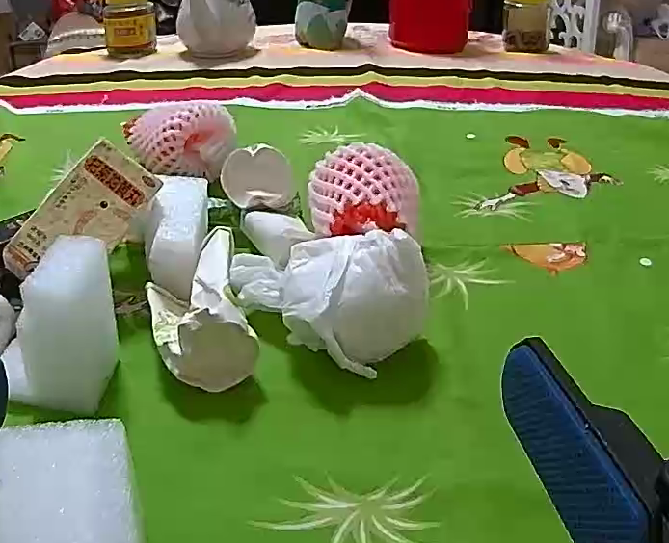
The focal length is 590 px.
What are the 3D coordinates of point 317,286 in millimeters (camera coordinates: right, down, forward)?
(-9, 8, 309)

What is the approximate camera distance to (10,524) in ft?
0.51

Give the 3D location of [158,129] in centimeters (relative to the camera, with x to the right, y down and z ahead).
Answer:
(-14.5, -11.7, 46.7)

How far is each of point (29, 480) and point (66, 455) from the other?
1.6 cm

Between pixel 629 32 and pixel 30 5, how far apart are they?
3.73 meters

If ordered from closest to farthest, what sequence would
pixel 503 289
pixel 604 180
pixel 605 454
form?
pixel 605 454 < pixel 503 289 < pixel 604 180

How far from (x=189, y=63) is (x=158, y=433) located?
2.304 ft

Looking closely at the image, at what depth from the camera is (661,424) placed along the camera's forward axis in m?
0.29

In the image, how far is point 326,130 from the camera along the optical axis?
62.2 cm

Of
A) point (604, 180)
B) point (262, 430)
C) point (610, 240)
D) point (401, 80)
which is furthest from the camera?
point (401, 80)

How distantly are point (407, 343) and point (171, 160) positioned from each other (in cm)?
26.0

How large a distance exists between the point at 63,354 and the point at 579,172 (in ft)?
1.61

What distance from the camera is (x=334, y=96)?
0.72 meters

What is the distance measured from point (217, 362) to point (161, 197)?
130mm

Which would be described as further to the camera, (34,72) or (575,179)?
(34,72)

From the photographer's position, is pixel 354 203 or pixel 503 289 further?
pixel 503 289

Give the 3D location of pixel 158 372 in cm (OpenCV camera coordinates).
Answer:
(-9.5, 5.7, 31.5)

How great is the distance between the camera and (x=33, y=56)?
3571mm

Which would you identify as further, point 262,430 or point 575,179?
point 575,179

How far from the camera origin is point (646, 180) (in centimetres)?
54.0

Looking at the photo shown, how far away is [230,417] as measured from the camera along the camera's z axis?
0.29 meters

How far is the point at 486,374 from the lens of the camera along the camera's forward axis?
324mm

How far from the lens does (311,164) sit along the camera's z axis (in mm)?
554
